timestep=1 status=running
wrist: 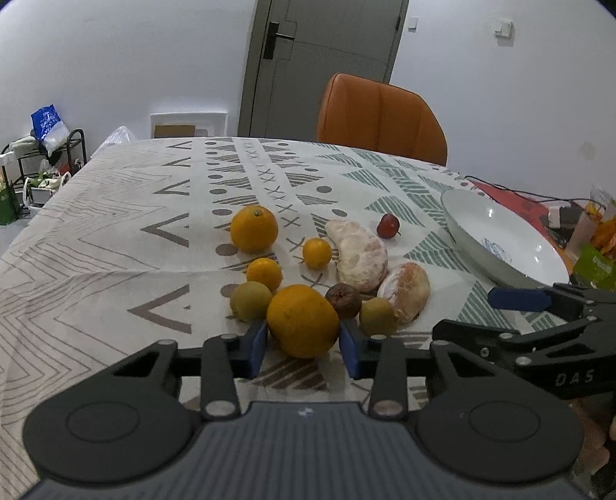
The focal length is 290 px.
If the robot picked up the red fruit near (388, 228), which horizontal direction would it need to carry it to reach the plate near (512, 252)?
Right
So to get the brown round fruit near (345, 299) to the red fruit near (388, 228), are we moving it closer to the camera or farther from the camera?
Farther
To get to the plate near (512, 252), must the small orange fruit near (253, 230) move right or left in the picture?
Right
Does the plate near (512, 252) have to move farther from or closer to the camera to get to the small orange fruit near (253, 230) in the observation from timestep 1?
Closer
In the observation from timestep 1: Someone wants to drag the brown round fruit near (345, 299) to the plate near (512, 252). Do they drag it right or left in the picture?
Right
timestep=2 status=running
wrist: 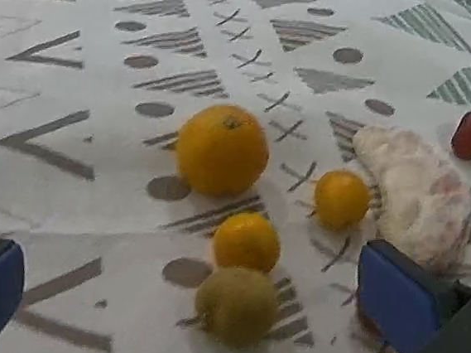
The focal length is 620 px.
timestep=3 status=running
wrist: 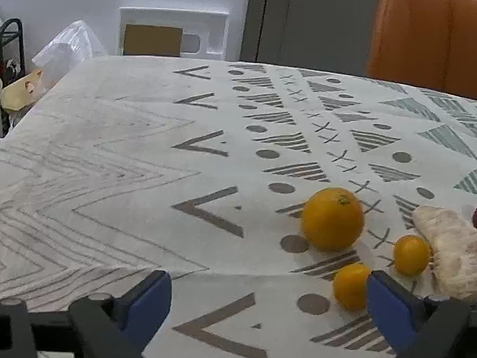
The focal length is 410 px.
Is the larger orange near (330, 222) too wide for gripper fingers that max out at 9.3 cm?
No
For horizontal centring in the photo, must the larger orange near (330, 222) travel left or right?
Left
